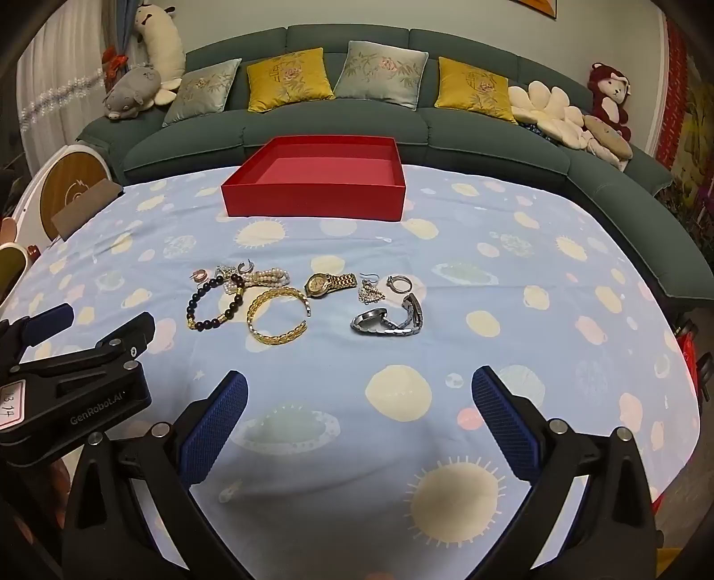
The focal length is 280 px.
i need the depth for the planet-print blue cloth at pixel x=536, y=312
(A) 9.5 inches (B) 18.7 inches (C) 4.8 inches
-> A
i need the depth for the gold watch at pixel x=328, y=283
(A) 9.8 inches (B) 20.0 inches
-> A
is the silver watch at pixel x=383, y=322 more distant from the lens than the empty red box at pixel x=313, y=201
(A) Yes (B) No
-> B
Distance from camera: which is greater, the surface at x=533, y=107 or the surface at x=196, y=298?
(A) the surface at x=533, y=107 (B) the surface at x=196, y=298
-> A
If I'm looking through this camera, how far away is the surface at x=186, y=422?
(A) 0.7 inches (B) 1.4 inches (C) 2.6 inches (D) 5.0 inches
-> C
Which is farther from the spot the photo was taken from, the surface at x=241, y=259 or the surface at x=207, y=416?
(A) the surface at x=207, y=416 (B) the surface at x=241, y=259
-> B
Next, the distance between the planet-print blue cloth at pixel x=536, y=312 and the empty red box at pixel x=313, y=201.
(A) 11.4 inches (B) 23.5 inches
-> A
Give an estimate of the distance between the silver watch at pixel x=383, y=322 and the surface at x=241, y=259.
(A) 3.5 inches (B) 6.8 inches
-> B
